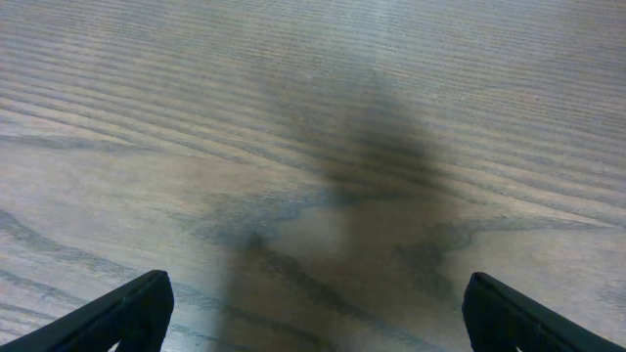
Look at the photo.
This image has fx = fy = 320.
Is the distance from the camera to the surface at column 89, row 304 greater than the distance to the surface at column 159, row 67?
No.
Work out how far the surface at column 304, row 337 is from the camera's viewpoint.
0.15 meters.
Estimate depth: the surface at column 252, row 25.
0.22 meters.
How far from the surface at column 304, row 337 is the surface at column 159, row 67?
0.18 meters.
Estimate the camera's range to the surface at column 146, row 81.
0.20 meters.
